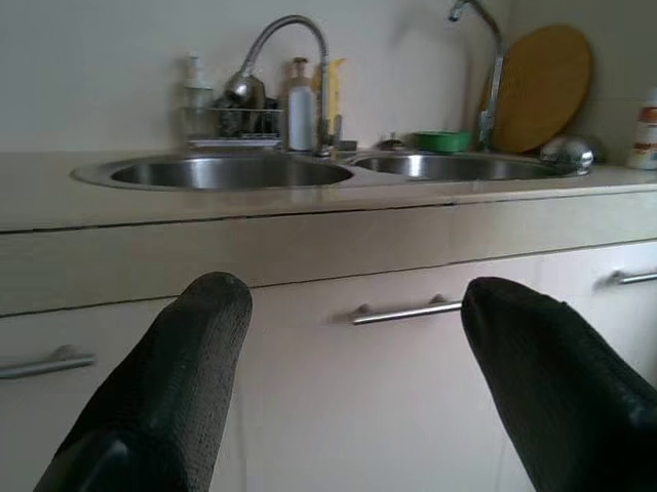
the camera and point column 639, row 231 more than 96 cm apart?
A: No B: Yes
A
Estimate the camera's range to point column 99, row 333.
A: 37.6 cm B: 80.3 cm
A
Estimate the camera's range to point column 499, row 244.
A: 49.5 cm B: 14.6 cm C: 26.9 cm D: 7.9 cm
A
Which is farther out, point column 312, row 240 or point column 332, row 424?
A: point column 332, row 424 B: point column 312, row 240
A
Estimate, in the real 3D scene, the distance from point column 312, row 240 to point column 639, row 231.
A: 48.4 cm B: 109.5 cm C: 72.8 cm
A
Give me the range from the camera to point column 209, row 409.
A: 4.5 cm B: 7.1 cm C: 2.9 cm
B
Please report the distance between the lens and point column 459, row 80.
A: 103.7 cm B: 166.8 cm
A
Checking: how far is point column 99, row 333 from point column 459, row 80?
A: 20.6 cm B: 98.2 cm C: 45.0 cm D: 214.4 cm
B
